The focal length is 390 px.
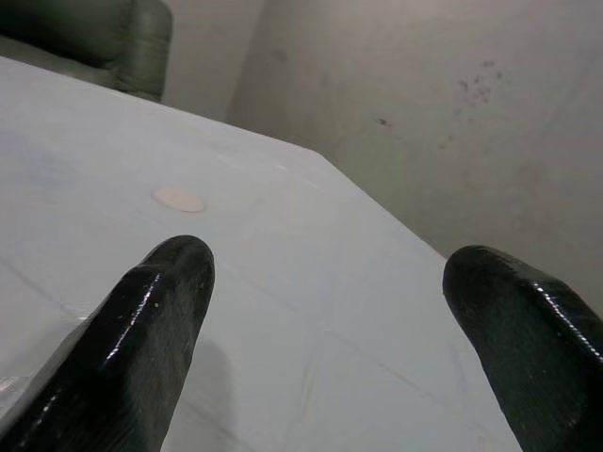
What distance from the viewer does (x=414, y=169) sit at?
898 mm

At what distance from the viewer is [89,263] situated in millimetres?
225

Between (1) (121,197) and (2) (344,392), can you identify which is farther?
(1) (121,197)

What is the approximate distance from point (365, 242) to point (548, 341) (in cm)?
39.4

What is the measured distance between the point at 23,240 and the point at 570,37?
0.979 metres

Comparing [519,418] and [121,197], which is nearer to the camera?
[519,418]

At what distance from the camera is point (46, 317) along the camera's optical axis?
179mm

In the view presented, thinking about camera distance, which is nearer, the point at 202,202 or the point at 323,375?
the point at 323,375

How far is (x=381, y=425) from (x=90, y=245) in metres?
0.204

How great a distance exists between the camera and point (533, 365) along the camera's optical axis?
7.0 centimetres

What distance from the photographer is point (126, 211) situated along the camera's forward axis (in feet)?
0.978

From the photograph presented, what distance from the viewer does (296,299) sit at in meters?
0.284

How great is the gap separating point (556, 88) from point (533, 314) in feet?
2.956

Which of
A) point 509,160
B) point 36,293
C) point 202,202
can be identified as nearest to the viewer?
point 36,293

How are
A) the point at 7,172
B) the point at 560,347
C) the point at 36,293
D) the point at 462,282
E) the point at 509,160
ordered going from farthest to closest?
the point at 509,160
the point at 7,172
the point at 36,293
the point at 462,282
the point at 560,347

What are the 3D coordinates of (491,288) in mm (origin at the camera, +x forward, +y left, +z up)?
(83, -39, -14)

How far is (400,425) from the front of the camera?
0.210 metres

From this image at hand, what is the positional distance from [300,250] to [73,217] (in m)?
0.189

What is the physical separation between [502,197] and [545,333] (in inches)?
32.30

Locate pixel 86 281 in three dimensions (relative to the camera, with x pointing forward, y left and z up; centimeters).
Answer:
(21.2, 12.4, -3.1)

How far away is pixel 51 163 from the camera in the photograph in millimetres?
318

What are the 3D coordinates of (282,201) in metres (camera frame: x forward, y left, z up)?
(0.470, 0.032, 0.028)

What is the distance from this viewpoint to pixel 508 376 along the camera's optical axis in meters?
0.078
